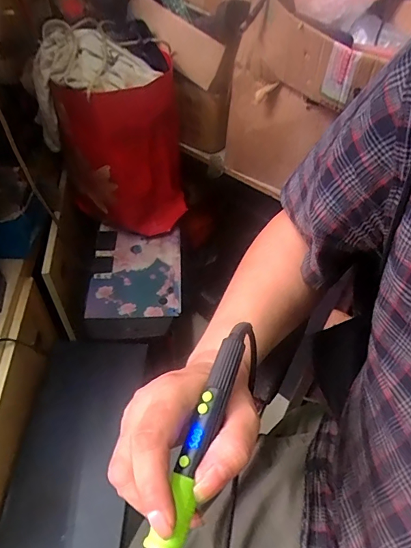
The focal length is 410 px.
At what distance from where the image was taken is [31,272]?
864 mm

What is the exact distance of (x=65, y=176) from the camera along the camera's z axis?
100.6 centimetres

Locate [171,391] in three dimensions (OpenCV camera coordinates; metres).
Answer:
(-0.021, 0.074, 0.263)

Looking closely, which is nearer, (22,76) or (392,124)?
(392,124)

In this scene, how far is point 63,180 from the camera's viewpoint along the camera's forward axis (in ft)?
3.316

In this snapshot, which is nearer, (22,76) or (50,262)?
(22,76)

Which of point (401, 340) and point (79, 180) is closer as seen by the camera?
point (401, 340)

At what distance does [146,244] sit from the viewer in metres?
1.031

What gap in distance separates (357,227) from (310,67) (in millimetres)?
392

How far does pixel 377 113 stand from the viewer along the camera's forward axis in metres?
0.286

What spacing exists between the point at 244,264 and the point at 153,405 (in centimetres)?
23.4

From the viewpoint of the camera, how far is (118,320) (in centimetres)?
84.9

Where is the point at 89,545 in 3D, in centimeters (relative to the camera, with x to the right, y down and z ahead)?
(-16.2, 38.1, 58.1)

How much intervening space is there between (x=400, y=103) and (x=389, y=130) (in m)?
0.018

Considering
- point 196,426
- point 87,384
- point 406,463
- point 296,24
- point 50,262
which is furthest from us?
point 50,262

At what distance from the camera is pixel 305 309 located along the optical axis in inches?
17.33

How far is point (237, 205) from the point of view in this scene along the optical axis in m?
1.360

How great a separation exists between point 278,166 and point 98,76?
1.263 feet

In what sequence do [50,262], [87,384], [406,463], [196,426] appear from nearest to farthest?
[196,426] → [406,463] → [87,384] → [50,262]

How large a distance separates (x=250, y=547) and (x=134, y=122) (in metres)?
0.703

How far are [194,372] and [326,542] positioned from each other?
24.9 cm

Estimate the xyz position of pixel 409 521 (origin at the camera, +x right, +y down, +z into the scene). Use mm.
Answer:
(148, 180, 302)

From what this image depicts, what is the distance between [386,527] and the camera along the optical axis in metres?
0.314
